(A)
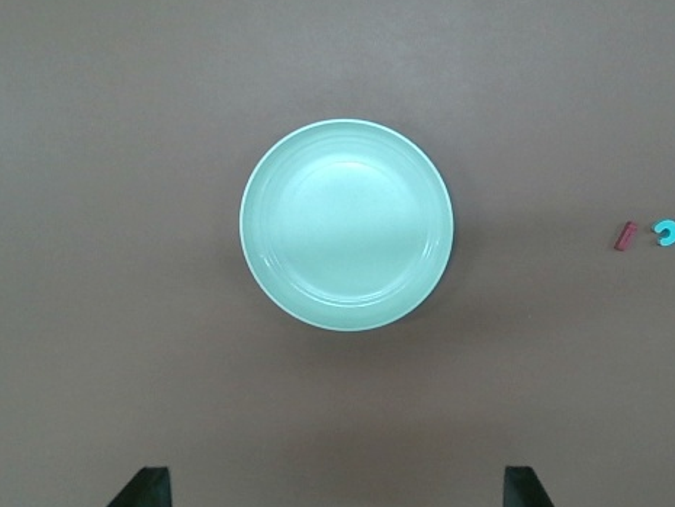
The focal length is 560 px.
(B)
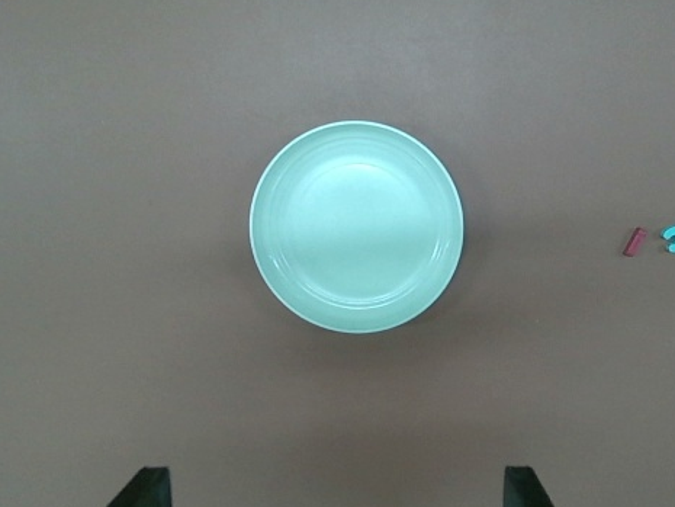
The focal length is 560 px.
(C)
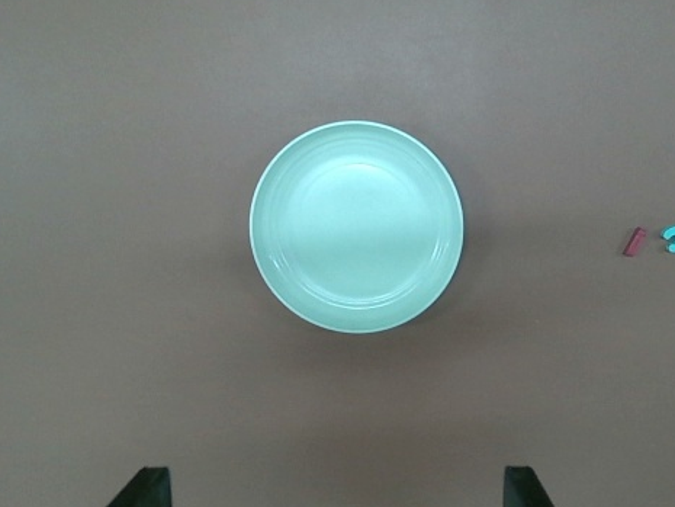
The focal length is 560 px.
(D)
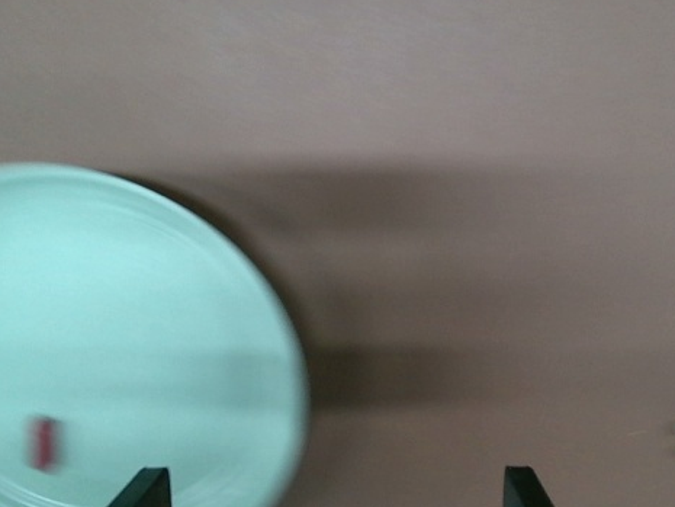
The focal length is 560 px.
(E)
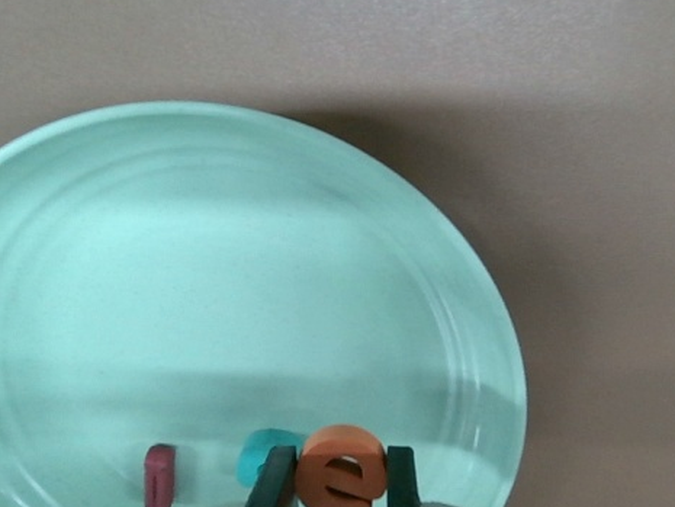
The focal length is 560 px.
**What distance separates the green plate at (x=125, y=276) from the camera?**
approximately 18.8cm

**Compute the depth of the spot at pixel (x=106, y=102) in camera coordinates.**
approximately 17.8cm

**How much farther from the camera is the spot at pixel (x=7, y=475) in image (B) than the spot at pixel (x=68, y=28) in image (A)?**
9.8cm

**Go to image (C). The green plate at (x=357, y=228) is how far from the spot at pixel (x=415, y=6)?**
approximately 20.7cm

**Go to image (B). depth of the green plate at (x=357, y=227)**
approximately 54.0cm

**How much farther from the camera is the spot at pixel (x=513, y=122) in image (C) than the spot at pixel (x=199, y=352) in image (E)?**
31.8cm

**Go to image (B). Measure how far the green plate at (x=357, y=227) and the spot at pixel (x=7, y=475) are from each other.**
approximately 47.7cm

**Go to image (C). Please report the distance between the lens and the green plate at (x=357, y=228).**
approximately 54.0cm

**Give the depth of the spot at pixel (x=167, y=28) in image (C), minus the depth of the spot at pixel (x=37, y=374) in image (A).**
-8.2cm

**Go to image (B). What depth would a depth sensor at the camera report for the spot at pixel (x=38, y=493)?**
approximately 63.5cm

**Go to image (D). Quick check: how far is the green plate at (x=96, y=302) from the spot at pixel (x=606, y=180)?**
approximately 23.9cm

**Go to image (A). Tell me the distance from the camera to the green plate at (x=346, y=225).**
approximately 54.1cm

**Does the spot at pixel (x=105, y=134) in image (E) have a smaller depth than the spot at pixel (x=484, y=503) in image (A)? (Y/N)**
Y

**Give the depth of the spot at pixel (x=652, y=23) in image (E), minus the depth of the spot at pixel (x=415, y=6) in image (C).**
-34.4cm

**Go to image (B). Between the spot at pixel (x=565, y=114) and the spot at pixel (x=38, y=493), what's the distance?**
approximately 68.1cm

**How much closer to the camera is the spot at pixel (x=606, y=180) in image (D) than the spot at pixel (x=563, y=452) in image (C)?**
31.9cm

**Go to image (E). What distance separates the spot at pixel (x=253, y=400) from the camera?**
approximately 19.8cm

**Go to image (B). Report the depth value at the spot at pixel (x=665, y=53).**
approximately 48.7cm

